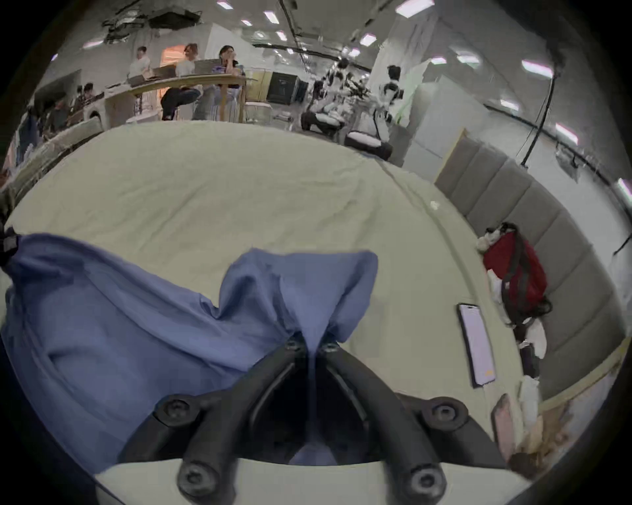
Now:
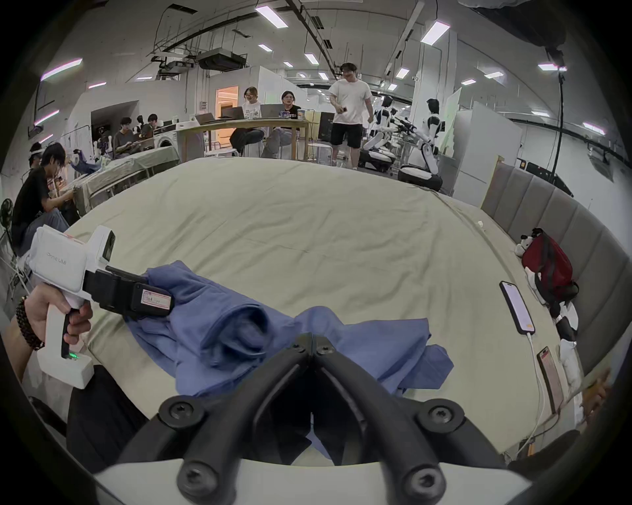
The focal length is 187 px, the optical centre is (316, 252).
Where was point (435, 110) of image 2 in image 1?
[395, 77]
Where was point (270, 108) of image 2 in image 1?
[205, 63]
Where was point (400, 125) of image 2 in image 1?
[353, 88]
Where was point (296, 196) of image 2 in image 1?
[166, 172]
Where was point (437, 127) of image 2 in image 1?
[395, 94]
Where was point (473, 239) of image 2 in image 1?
[424, 228]
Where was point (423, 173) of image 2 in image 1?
[372, 139]
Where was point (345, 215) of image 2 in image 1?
[215, 198]
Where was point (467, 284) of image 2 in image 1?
[405, 323]
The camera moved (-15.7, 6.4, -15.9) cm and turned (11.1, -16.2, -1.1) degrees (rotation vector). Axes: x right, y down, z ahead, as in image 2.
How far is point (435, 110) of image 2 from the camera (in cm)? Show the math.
In image 1: (395, 77)
Lens distortion: too large to triangulate
Depth ≈ 184.4 cm
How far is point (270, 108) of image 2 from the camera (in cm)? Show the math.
In image 1: (205, 63)
Lens distortion: too large to triangulate
Depth ≈ 169.1 cm
